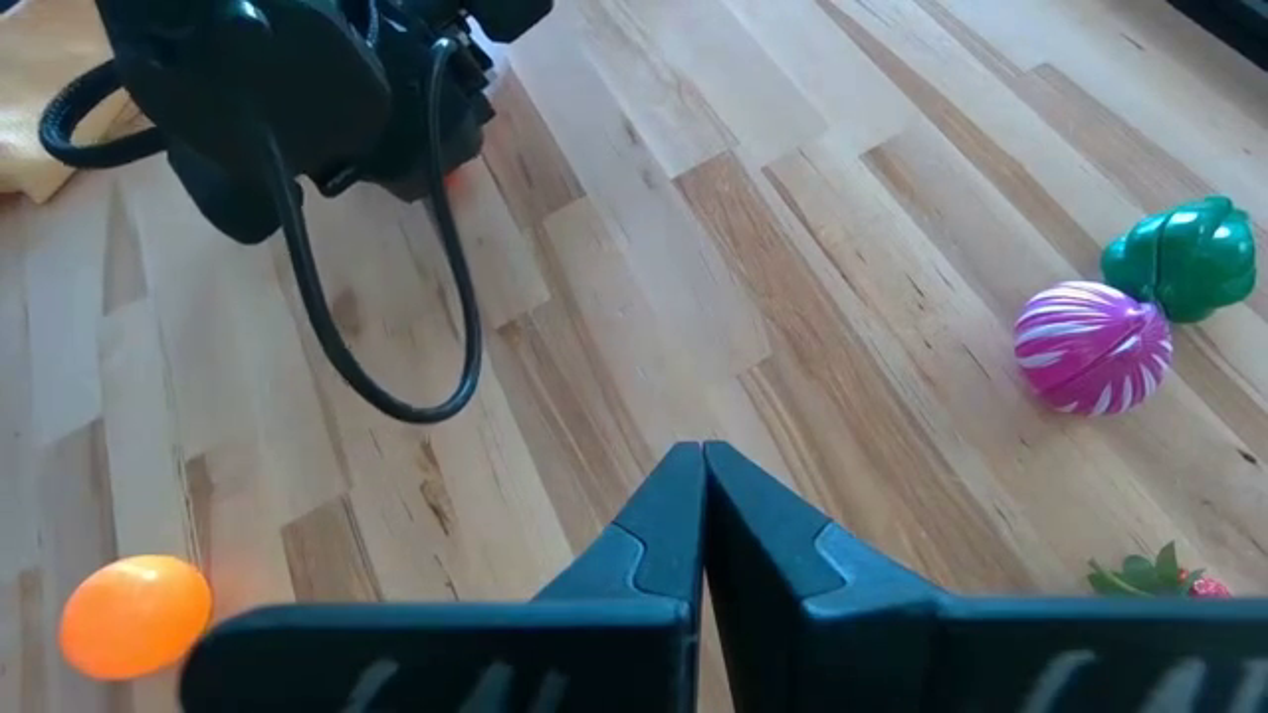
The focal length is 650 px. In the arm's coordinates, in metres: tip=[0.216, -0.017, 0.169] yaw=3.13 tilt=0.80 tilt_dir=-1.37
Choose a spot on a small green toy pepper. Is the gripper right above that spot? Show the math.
Small green toy pepper: pixel (1177, 264)
Spot straight below the gripper: (757, 574)
Offset right in the picture ≈ 0.174 m
Offset up in the picture ≈ 0.110 m
Picture right, in the arm's axes = (cos(yaw), sin(yaw)) = (cos(3.13), sin(3.13)) = (-1.000, 0.012)
Picture up, in the arm's axes = (-sin(yaw), cos(yaw)) = (-0.012, -1.000)
Move = offset right × picture right + offset up × picture up = 0.174 × (-1.000, 0.012) + 0.110 × (-0.012, -1.000) = (-0.175, -0.108) m
New position = tip + move = (0.216, -0.017) + (-0.175, -0.108) = (0.041, -0.125) m
Distance to move = √((-0.175)² + (-0.108)²) = 0.206 m
Lined up (within 0.02 m)? 0.206 ≥ 0.02, so no
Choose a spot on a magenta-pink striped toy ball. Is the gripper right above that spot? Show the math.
Magenta-pink striped toy ball: pixel (1090, 335)
Spot straight below the gripper: (757, 574)
Offset right in the picture ≈ 0.134 m
Offset up in the picture ≈ 0.081 m
Picture right, in the arm's axes = (cos(yaw), sin(yaw)) = (cos(3.13), sin(3.13)) = (-1.000, 0.012)
Picture up, in the arm's axes = (-sin(yaw), cos(yaw)) = (-0.012, -1.000)
Move = offset right × picture right + offset up × picture up = 0.134 × (-1.000, 0.012) + 0.081 × (-0.012, -1.000) = (-0.135, -0.079) m
New position = tip + move = (0.216, -0.017) + (-0.135, -0.079) = (0.081, -0.096) m
Distance to move = √((-0.135)² + (-0.079)²) = 0.156 m
Lined up (within 0.02 m)? 0.156 ≥ 0.02, so no
